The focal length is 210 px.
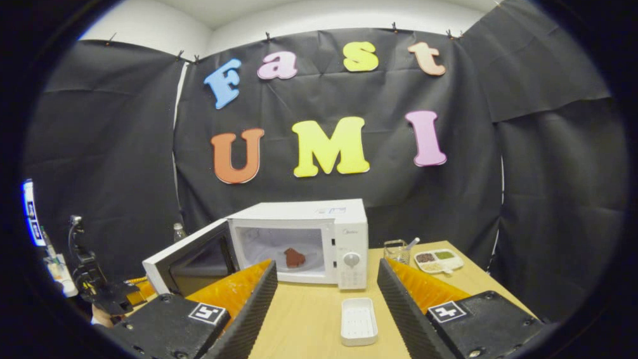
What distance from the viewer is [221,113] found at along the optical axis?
103.5cm

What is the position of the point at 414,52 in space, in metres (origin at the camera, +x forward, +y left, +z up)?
(0.874, -0.558, 0.844)

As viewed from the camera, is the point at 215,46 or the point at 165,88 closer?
the point at 165,88

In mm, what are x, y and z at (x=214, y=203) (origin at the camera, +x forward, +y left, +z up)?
(1022, 581, -153)

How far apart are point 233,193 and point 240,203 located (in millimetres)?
76

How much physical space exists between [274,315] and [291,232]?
456 mm

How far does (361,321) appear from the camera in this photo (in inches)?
13.36

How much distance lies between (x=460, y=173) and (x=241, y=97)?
4.142ft

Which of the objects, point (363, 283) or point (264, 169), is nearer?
point (363, 283)

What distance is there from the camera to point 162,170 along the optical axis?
89.2cm

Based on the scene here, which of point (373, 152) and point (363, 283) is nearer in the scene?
point (363, 283)

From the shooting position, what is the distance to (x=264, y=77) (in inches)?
39.85

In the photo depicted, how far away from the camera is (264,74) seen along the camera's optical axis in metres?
1.012

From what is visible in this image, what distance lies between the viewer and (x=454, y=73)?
0.807m

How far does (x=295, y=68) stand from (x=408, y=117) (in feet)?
2.260

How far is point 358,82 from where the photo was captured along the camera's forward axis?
945mm

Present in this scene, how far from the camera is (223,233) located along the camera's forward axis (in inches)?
21.18
